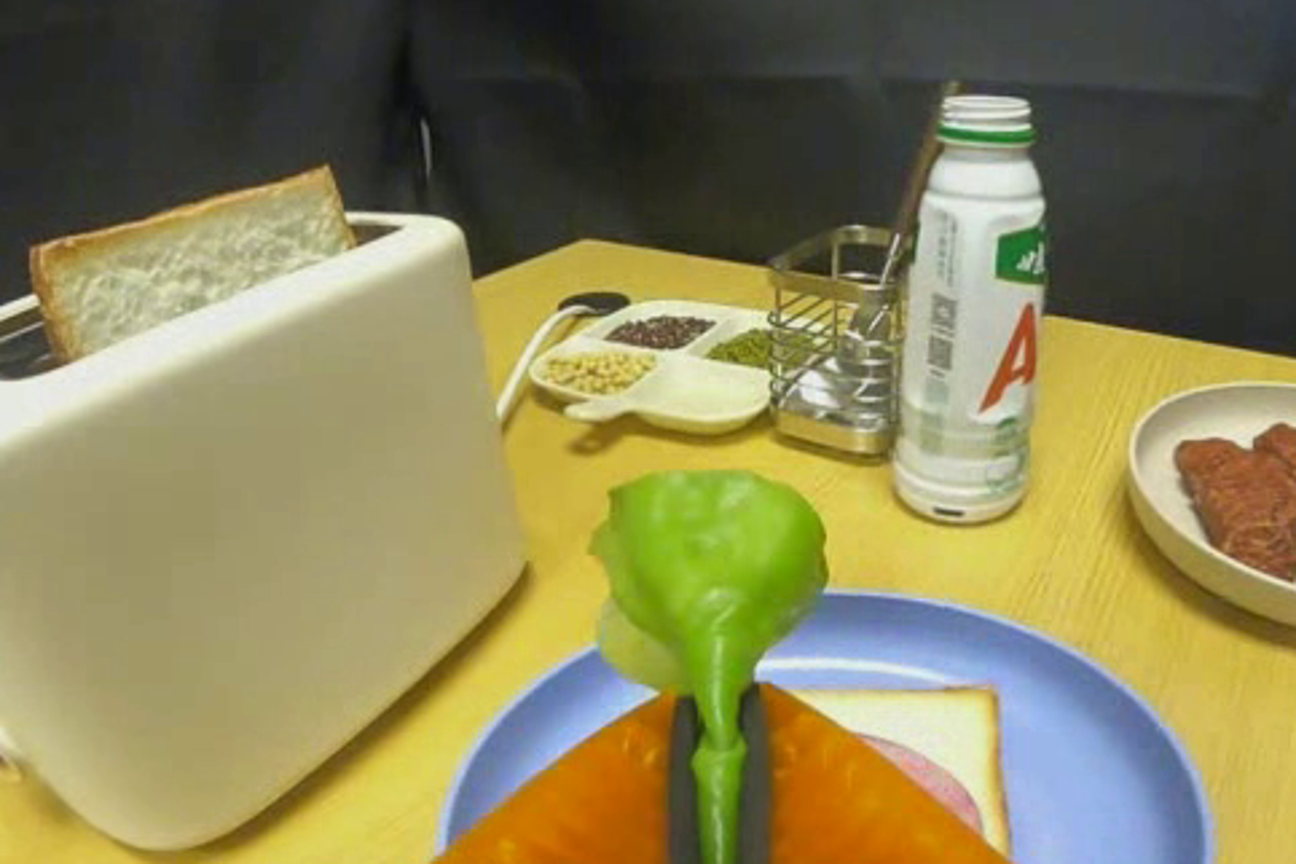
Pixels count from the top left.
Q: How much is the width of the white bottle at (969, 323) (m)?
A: about 0.058 meters
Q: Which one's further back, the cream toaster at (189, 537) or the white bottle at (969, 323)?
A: the white bottle
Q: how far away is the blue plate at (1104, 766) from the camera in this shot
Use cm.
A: about 21.0 centimeters
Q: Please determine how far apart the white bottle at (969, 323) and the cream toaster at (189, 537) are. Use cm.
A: about 28.7 centimeters
